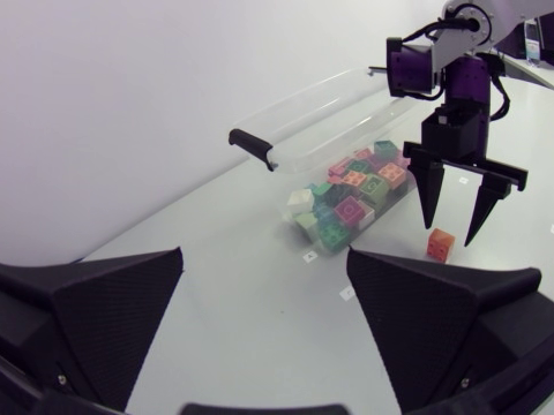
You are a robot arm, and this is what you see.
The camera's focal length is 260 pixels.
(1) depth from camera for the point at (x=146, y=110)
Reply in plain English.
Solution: Along the camera's viewing axis, the point at (x=146, y=110) is 51.5 cm out.
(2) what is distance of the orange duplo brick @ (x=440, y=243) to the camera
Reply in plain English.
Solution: The picture puts the orange duplo brick @ (x=440, y=243) at a depth of 27.1 cm.
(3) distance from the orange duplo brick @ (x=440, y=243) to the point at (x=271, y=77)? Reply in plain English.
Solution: The vector from the orange duplo brick @ (x=440, y=243) to the point at (x=271, y=77) has a length of 56.1 cm.
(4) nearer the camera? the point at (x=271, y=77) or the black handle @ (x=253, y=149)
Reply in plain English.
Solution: Between the point at (x=271, y=77) and the black handle @ (x=253, y=149), the lens is nearest to the black handle @ (x=253, y=149).
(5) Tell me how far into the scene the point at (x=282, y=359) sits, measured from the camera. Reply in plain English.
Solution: Seen from the camera, the point at (x=282, y=359) lies at a depth of 26.3 cm.
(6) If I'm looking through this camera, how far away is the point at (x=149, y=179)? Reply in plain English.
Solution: The range from the camera to the point at (x=149, y=179) is 58.8 cm.
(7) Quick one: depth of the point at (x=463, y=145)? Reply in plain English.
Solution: Relative to the camera, the point at (x=463, y=145) sits at a depth of 18.1 cm.
